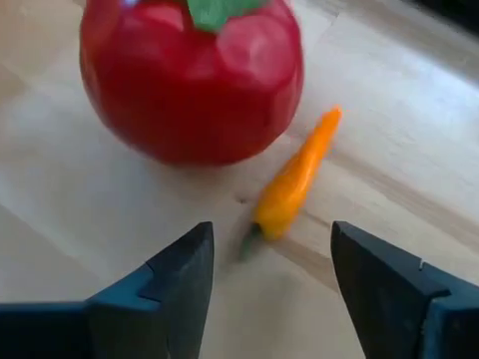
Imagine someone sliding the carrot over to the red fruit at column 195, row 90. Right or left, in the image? left
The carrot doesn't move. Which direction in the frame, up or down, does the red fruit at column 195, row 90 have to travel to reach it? down
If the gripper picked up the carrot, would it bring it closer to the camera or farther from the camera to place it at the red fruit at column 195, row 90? closer
